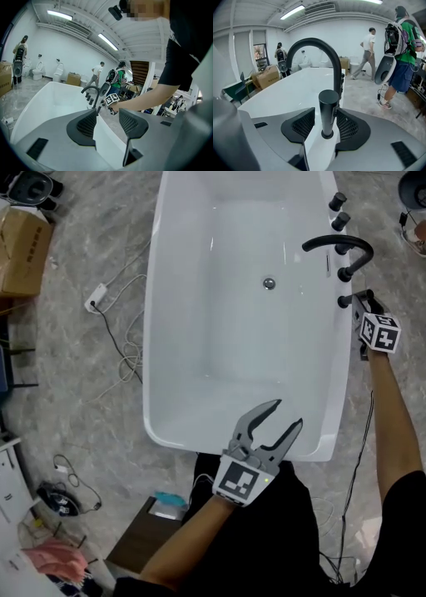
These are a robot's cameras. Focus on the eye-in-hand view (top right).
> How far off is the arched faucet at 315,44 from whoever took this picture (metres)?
0.13 meters
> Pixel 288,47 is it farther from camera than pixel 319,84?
yes
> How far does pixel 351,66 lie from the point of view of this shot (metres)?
2.03 meters
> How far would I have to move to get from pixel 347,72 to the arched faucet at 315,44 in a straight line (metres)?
2.17 meters
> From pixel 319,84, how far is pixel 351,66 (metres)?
1.76 meters
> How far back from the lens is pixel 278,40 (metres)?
2.39 meters
